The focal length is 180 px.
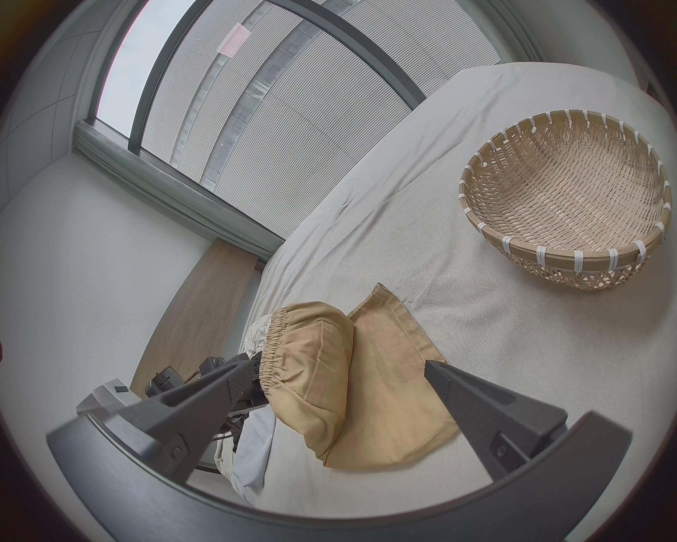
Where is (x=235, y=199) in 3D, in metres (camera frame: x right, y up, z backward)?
(-0.804, 0.561, -1.261)

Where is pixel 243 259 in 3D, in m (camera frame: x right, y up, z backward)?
(-0.761, 0.095, -1.370)

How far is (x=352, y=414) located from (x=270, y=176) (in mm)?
1381

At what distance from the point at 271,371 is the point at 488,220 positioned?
331 mm

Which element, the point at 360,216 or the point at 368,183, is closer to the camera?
the point at 360,216

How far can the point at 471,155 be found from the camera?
11.58 inches

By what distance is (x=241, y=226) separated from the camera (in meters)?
1.261

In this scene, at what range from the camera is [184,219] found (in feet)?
3.800

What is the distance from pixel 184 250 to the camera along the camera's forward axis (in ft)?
3.680

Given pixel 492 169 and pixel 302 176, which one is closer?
pixel 492 169

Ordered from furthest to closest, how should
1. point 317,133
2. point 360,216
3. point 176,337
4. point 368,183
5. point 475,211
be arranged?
point 317,133 > point 176,337 > point 368,183 > point 360,216 > point 475,211

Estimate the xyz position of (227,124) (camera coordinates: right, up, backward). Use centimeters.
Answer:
(-72.8, 97.6, -88.9)

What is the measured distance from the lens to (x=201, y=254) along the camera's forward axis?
1206mm

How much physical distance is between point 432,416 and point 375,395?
87 mm

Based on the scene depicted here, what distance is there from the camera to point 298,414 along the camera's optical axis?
0.156m

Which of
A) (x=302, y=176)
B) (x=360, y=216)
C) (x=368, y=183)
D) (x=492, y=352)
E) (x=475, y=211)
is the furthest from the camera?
(x=302, y=176)

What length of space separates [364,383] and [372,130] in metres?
1.296

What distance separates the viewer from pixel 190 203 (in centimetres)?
105.4

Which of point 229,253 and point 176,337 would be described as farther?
point 229,253

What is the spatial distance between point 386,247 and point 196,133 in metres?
1.525

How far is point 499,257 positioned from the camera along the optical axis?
0.604 ft

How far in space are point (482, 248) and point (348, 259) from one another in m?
0.323

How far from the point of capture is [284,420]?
0.506ft
